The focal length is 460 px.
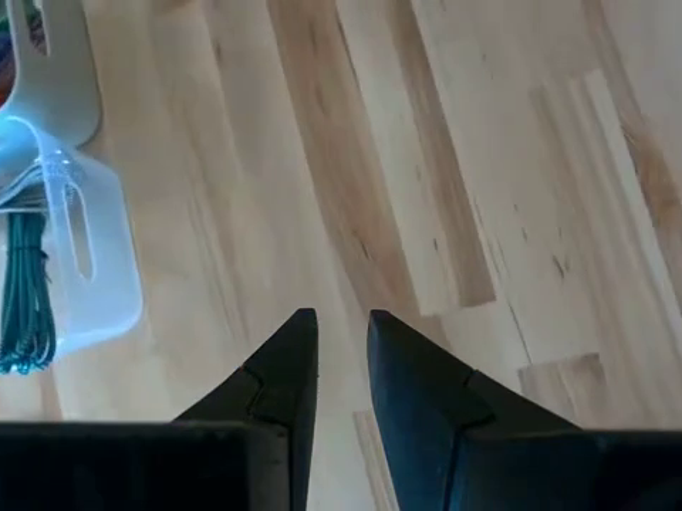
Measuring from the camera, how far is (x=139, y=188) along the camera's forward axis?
316 mm

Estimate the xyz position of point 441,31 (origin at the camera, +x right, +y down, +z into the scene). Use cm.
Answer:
(6.1, -13.7, 28.7)

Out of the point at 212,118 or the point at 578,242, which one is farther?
the point at 212,118

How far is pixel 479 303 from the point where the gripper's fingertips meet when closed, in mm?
185

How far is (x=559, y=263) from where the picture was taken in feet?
0.89

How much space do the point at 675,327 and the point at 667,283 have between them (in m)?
0.02

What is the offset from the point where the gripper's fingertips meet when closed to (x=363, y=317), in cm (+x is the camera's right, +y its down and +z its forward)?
(1.2, 1.8, 17.8)

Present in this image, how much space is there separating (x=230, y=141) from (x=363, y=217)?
10.4 centimetres

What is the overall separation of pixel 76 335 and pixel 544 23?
12.89 inches

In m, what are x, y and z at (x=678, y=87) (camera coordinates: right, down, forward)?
(0.183, -0.092, 0.265)

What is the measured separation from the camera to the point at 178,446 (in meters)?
0.03

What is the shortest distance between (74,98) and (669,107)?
35.9 centimetres

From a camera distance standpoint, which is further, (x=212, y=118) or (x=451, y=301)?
(x=212, y=118)

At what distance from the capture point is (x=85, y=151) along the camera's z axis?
1.064 feet

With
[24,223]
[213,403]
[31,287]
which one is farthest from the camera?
[24,223]

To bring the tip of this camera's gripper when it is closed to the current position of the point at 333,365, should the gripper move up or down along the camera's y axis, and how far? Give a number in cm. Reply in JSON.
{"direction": "down", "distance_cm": 4.9}

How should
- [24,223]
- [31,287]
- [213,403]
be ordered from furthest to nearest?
[24,223], [31,287], [213,403]

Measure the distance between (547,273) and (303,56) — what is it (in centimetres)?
20.2

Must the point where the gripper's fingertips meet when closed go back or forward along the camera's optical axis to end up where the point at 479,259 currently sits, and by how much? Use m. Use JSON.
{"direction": "forward", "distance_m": 0.168}

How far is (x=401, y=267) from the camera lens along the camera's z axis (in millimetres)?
285

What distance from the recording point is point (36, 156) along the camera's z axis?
0.29m

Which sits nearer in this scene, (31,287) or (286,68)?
(31,287)

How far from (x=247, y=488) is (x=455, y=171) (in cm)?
26.7

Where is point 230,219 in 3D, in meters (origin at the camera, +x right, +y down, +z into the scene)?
(-0.074, -0.024, 0.304)

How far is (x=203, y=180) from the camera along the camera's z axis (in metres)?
0.31

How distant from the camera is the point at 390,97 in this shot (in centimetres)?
29.1

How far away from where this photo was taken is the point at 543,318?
10.66 inches
